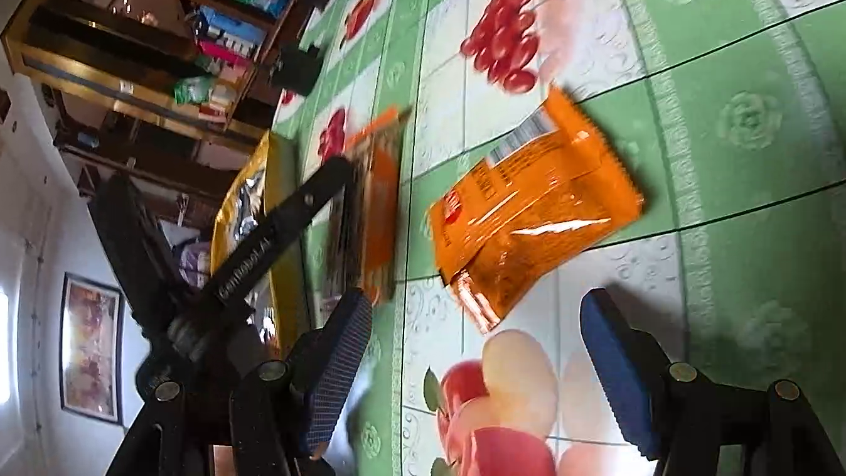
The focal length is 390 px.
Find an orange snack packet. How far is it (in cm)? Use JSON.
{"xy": [551, 191], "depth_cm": 12.7}
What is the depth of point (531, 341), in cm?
13.7
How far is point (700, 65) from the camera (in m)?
0.114
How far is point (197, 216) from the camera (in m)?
3.581
